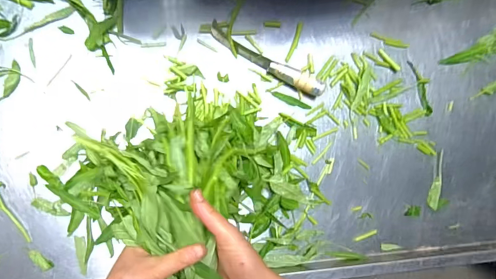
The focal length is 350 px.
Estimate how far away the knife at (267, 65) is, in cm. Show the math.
Edges: (210, 32), (321, 93)
Actual size across the line of sight ≈ 20.3 cm
Apparent size = sqrt((321 - 210)^2 + (93 - 32)^2) = 127 px
Depth = focal length * actual size / apparent size = 350 * 20.3 / 127 = 55.9 cm
